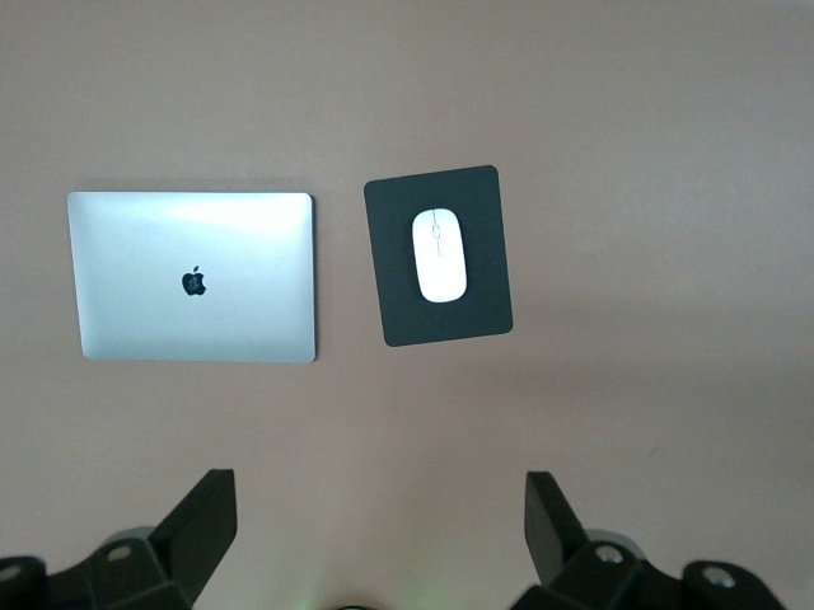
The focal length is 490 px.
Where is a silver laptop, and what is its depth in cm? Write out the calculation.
Location: (187, 276)
Endpoints: (75, 277), (313, 277)
Apparent size = 313 - 75 = 238 px
Actual size ≈ 30.4 cm
Distance = focal length × actual size / apparent size = 490 × 30.4 / 238 = 62.6 cm
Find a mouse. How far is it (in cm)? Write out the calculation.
Location: (436, 228)
Endpoints: (433, 208), (445, 302)
Apparent size = √((445 - 433)² + (302 - 208)²) = 95 px
Actual size ≈ 11.3 cm
Distance = focal length × actual size / apparent size = 490 × 11.3 / 95 = 58.3 cm
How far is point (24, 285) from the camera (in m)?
0.624
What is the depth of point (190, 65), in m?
0.582
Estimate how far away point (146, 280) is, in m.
0.616
